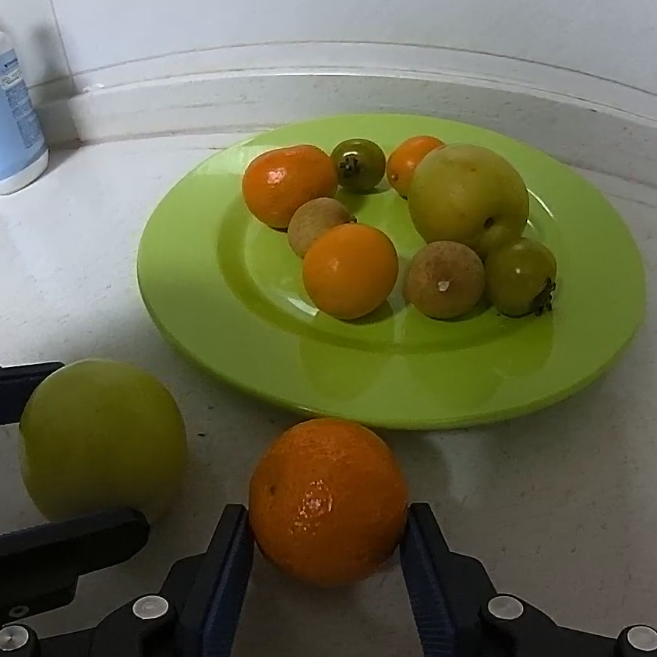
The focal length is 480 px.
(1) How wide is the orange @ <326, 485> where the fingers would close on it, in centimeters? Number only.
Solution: 3.7
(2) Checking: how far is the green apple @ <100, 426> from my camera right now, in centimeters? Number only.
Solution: 10.7
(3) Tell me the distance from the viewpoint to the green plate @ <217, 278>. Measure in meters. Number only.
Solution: 0.187
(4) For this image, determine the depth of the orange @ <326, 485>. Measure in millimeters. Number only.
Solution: 103
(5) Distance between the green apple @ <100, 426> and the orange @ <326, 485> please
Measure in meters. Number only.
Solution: 0.056
